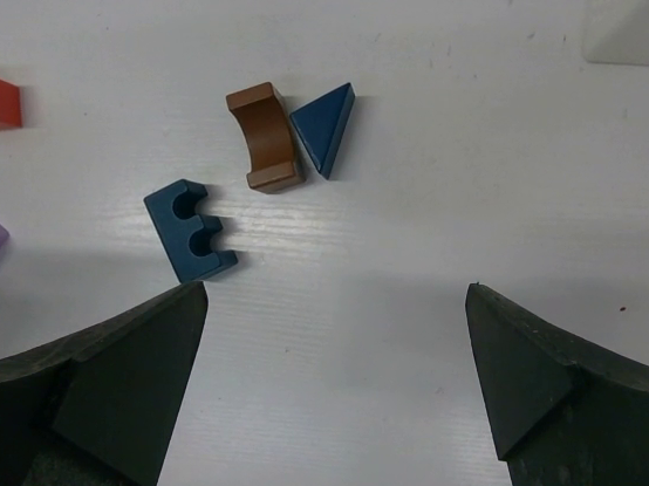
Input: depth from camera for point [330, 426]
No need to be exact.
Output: About 30 cm from the camera.
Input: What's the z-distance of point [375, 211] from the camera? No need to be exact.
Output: 29 cm, roughly.
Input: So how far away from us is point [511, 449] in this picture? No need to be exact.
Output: I'd say 11 cm.
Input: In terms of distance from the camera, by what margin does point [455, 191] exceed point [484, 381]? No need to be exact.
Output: It's 16 cm farther away.
